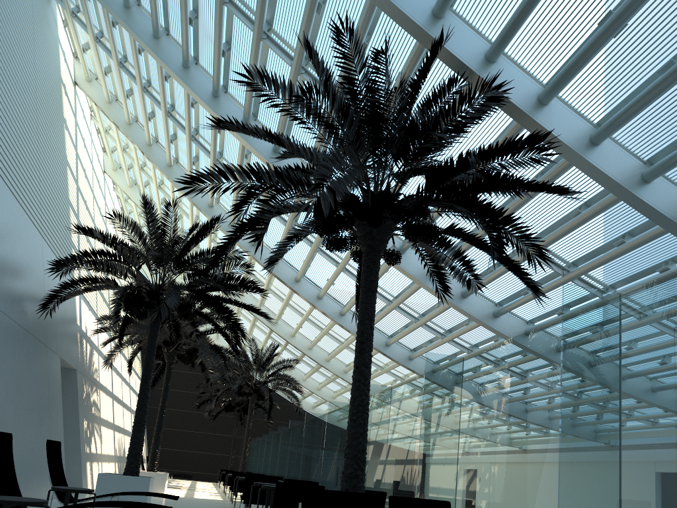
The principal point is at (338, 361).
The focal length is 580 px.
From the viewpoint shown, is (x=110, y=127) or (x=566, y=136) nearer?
(x=566, y=136)

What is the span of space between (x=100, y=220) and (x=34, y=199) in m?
10.7

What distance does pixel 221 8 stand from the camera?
1100cm

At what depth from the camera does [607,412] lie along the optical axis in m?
4.35

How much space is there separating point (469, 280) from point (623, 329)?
5.27 meters

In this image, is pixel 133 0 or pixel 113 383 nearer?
pixel 133 0

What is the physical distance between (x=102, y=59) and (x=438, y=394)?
16990 mm

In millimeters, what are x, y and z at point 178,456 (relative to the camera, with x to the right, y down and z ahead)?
(-9904, 5875, 35753)

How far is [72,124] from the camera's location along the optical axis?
18.1m

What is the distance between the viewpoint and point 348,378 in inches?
1020

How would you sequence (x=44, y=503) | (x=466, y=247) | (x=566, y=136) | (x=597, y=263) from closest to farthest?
(x=44, y=503)
(x=566, y=136)
(x=597, y=263)
(x=466, y=247)

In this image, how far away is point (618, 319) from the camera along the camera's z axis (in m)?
4.52

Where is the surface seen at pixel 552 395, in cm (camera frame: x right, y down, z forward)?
(196, 31, 528)

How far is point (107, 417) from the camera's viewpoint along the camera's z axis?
2042 centimetres

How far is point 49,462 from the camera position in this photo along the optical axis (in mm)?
8737

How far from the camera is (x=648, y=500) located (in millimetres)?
3989

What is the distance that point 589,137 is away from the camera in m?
8.34

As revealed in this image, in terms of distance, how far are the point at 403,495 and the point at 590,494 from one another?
470 centimetres

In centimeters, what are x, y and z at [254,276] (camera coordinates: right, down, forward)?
(-332, -332, 2269)

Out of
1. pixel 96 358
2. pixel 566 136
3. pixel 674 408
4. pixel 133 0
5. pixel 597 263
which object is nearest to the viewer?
pixel 674 408

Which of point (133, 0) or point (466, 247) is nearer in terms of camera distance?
point (466, 247)

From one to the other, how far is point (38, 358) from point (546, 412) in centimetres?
1042

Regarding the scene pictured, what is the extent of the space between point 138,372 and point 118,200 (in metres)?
9.68
